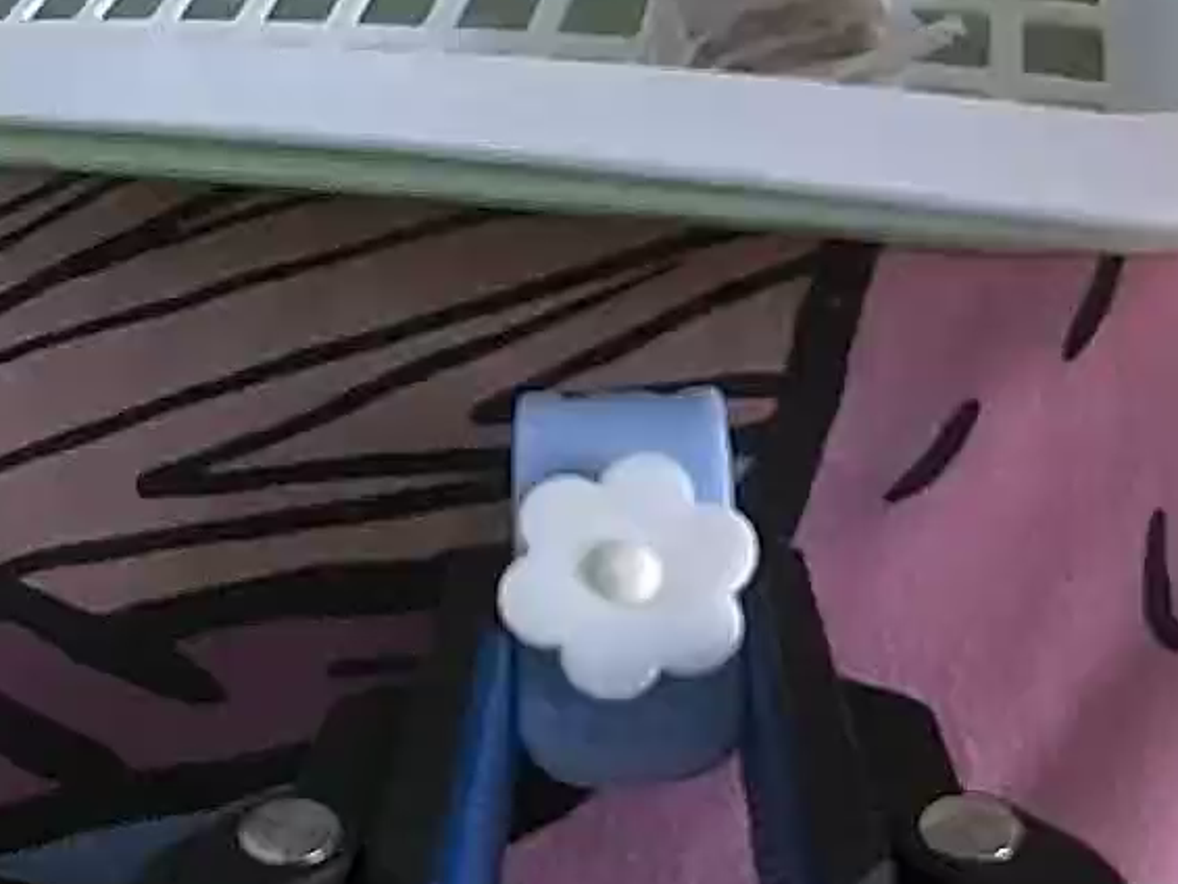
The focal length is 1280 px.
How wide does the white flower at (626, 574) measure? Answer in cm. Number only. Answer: 1.9
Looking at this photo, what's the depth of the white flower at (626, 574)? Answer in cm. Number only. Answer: 10.6
